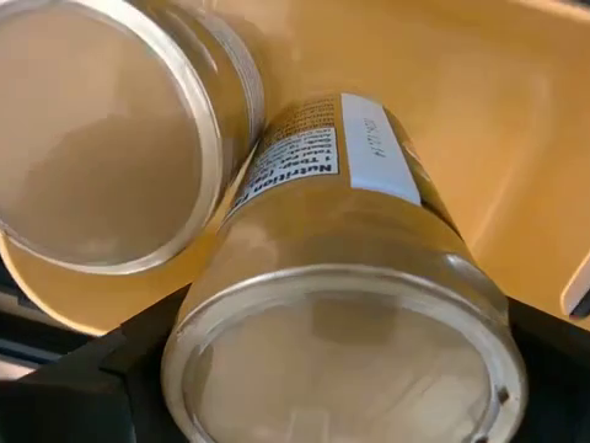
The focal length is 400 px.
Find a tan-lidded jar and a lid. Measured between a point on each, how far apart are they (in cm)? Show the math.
Tan-lidded jar: at (96, 100), depth ≈ 8.4 cm
Lid: at (361, 361), depth ≈ 7.0 cm
Gap in the image plane ≈ 7.4 cm
Depth gap = 8.4 - 7.0 = 1.4 cm
Distance = √(gap in the image plane² + depth gap²) = √(7.4² + 1.4²) = 7.5 cm
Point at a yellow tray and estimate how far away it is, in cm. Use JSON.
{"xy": [525, 85], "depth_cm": 17.0}
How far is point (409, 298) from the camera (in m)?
0.06
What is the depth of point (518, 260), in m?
0.17
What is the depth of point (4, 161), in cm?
9.2
